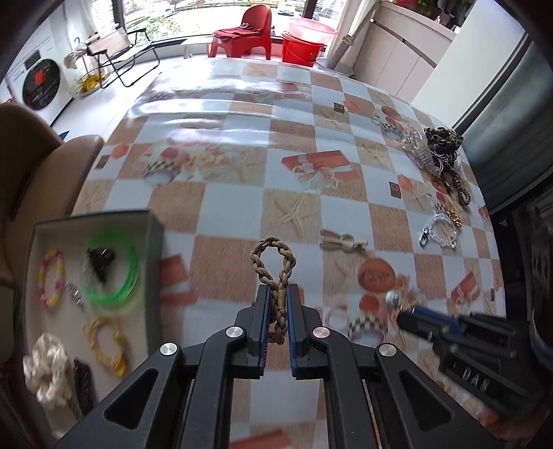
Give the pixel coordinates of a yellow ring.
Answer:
(105, 340)

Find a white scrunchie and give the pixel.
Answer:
[46,365]

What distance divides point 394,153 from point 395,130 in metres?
0.070

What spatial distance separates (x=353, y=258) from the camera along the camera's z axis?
22.2 cm

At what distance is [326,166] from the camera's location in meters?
0.263

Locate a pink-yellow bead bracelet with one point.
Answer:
(49,278)

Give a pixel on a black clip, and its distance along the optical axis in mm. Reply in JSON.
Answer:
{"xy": [100, 259], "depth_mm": 157}

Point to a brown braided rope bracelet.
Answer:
[273, 256]

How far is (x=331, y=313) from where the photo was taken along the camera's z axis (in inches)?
7.77

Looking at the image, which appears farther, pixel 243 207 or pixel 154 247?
pixel 243 207

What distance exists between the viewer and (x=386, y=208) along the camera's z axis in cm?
25.6

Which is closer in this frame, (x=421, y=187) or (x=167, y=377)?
(x=167, y=377)

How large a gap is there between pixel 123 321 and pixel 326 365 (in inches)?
7.66

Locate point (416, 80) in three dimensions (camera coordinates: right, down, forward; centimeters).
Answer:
(67.7, -76.5, 66.7)

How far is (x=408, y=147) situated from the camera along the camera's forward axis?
308 millimetres

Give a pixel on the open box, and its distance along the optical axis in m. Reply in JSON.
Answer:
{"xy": [152, 221], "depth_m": 0.173}

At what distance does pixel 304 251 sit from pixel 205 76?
0.368 m

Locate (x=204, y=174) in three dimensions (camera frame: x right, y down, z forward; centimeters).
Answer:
(-8.7, -7.1, 23.1)

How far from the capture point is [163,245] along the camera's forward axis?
19.5cm

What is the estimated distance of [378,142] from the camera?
30.5 centimetres

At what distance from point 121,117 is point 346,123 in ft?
1.270

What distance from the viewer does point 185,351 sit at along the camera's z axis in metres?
0.070
